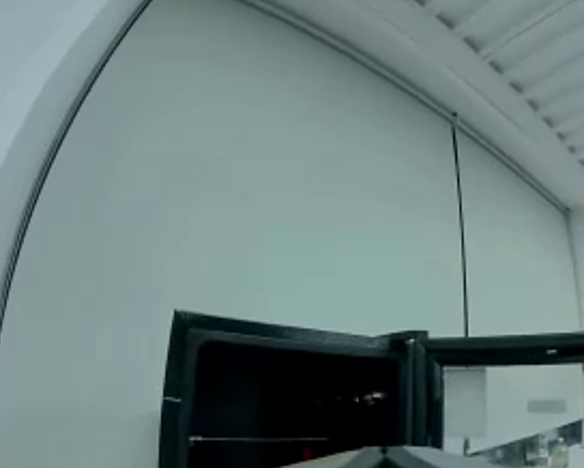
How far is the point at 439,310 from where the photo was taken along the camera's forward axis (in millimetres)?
1394

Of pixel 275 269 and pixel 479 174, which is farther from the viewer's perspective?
pixel 479 174

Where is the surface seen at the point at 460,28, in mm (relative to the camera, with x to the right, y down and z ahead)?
(972, -1348, 1751)

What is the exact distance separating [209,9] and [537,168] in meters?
2.581

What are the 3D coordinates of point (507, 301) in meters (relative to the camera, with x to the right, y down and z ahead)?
(1.316, 0.389, 1.672)

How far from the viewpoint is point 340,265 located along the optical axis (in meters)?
1.254

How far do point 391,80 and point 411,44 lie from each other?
0.238 metres

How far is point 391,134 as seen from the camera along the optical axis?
1.659 meters

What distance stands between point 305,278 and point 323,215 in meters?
0.274

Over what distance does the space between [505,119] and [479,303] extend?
4.436ft

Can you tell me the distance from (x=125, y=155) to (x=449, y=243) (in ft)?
4.896

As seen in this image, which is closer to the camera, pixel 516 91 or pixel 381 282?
pixel 381 282

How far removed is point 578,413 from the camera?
30.1 cm

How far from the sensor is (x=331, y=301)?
1.185m

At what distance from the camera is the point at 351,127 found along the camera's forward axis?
5.065 feet

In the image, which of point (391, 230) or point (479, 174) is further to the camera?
point (479, 174)

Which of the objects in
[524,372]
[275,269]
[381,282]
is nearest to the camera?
[524,372]

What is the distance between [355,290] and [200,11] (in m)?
1.414

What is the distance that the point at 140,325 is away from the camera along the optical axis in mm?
914

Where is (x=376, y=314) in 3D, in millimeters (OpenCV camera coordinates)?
(335, 323, 1245)

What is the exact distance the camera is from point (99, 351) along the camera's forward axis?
84.6cm

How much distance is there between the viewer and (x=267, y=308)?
1.082 meters

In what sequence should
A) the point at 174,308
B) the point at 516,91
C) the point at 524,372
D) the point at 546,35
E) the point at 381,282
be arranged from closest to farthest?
1. the point at 524,372
2. the point at 174,308
3. the point at 381,282
4. the point at 546,35
5. the point at 516,91
